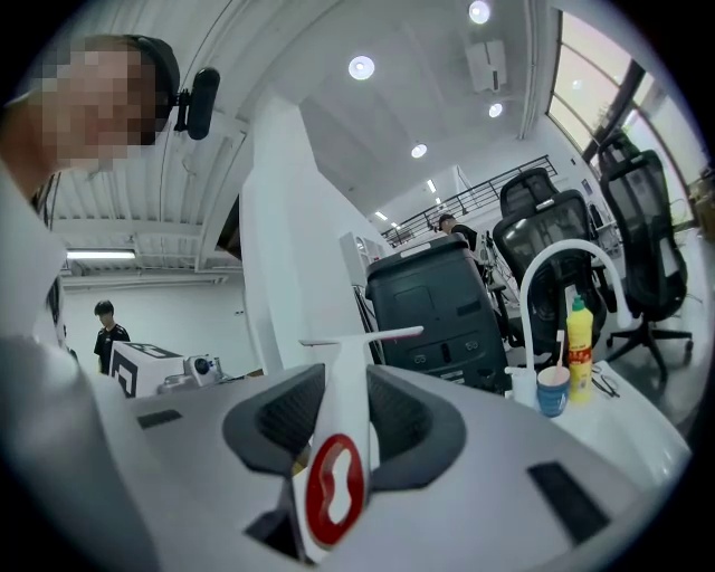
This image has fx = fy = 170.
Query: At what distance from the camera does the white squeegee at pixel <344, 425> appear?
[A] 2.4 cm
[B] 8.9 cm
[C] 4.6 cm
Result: B
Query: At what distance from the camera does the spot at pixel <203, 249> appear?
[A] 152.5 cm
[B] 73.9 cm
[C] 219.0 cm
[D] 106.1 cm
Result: C
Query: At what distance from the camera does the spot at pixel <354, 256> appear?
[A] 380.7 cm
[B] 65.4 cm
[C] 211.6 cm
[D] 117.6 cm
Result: C
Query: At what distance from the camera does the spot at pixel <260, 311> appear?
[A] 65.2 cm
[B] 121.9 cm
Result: B
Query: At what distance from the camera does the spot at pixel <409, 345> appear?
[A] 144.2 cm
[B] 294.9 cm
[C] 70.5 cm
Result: C
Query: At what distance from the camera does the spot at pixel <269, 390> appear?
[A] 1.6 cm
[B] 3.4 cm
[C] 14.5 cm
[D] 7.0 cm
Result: D
